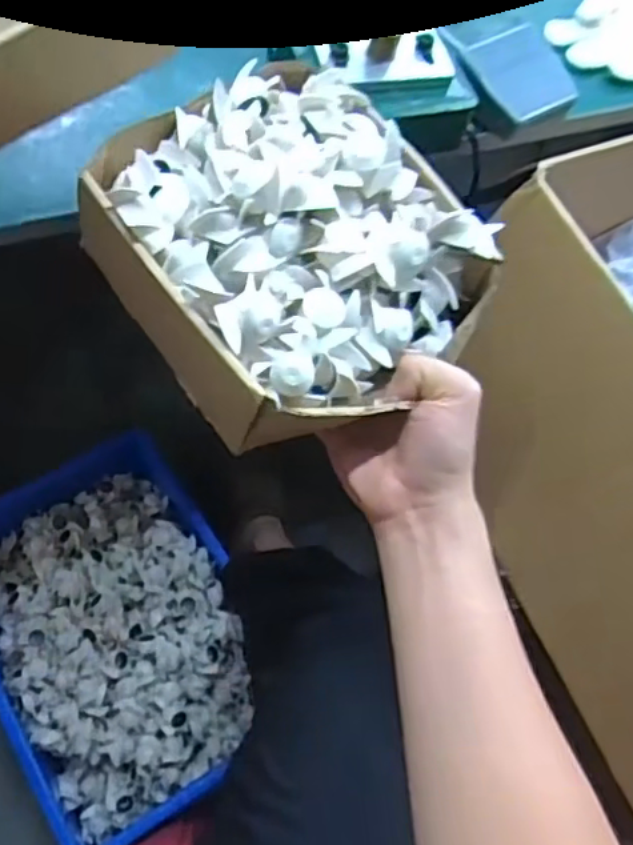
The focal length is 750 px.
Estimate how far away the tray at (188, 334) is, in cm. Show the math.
Endpoints: (161, 113), (377, 415)
Physical span ≈ 22.9 cm
Apparent span = √((377 - 161)² + (415 - 113)²) = 371 px
Distance = focal length · physical span / apparent span = 750 · 22.9 / 371 = 46.3 cm
